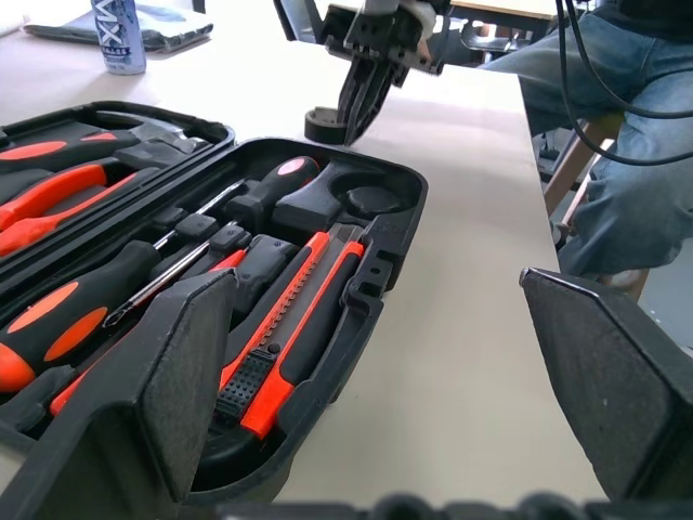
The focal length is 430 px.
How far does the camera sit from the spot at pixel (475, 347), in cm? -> 19.0
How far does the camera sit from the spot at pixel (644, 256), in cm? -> 69.4
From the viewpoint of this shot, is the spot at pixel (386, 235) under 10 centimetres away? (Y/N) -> N
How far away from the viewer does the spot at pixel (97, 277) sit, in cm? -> 18.3
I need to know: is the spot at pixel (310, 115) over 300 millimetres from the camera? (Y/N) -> Y
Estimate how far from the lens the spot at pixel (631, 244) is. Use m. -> 0.688
